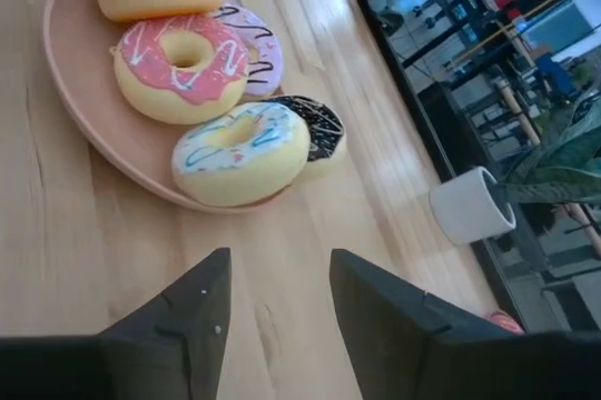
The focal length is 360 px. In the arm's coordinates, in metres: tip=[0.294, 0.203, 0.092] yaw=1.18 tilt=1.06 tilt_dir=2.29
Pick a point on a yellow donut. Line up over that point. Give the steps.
Yellow donut: pixel (240, 155)
Going straight down, the gripper lands at: (139, 327)
Error right in the image ≈ 0.013 m
Error up in the image ≈ 0.077 m
Image right, in the arm's axes = (cos(yaw), sin(yaw)) = (cos(1.18), sin(1.18)) = (0.381, 0.925)
Image up, in the arm's axes = (-sin(yaw), cos(yaw)) = (-0.925, 0.381)
Move = error right * image right + error up * image up = 0.013 * (0.381, 0.925) + 0.077 * (-0.925, 0.381) = (-0.066, 0.041) m
Target = tip + move = (0.294, 0.203) + (-0.066, 0.041) = (0.228, 0.244) m
Length of the move = sqrt((-0.066)^2 + 0.041^2) = 0.078 m
Lined up to begin with (within 0.02 m)? 0.078 >= 0.02, so no
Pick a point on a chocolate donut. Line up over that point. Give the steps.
Chocolate donut: pixel (327, 138)
Going straight down, the gripper lands at: (139, 327)
Error right in the image ≈ 0.092 m
Error up in the image ≈ 0.133 m
Image right, in the arm's axes = (cos(yaw), sin(yaw)) = (cos(1.18), sin(1.18)) = (0.381, 0.925)
Image up, in the arm's axes = (-sin(yaw), cos(yaw)) = (-0.925, 0.381)
Move = error right * image right + error up * image up = 0.092 * (0.381, 0.925) + 0.133 * (-0.925, 0.381) = (-0.088, 0.136) m
Target = tip + move = (0.294, 0.203) + (-0.088, 0.136) = (0.206, 0.339) m
Length of the move = sqrt((-0.088)^2 + 0.136^2) = 0.162 m
Lined up to begin with (within 0.02 m)? 0.162 >= 0.02, so no
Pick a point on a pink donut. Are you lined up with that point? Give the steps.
Pink donut: pixel (236, 17)
Going straight down, the gripper lands at: (139, 327)
Error right in the image ≈ 0.019 m
Error up in the image ≈ 0.225 m
Image right, in the arm's axes = (cos(yaw), sin(yaw)) = (cos(1.18), sin(1.18)) = (0.381, 0.925)
Image up, in the arm's axes = (-sin(yaw), cos(yaw)) = (-0.925, 0.381)
Move = error right * image right + error up * image up = 0.019 * (0.381, 0.925) + 0.225 * (-0.925, 0.381) = (-0.201, 0.103) m
Target = tip + move = (0.294, 0.203) + (-0.201, 0.103) = (0.093, 0.306) m
Length of the move = sqrt((-0.201)^2 + 0.103^2) = 0.226 m
Lined up (within 0.02 m)? 0.226 >= 0.02, so no
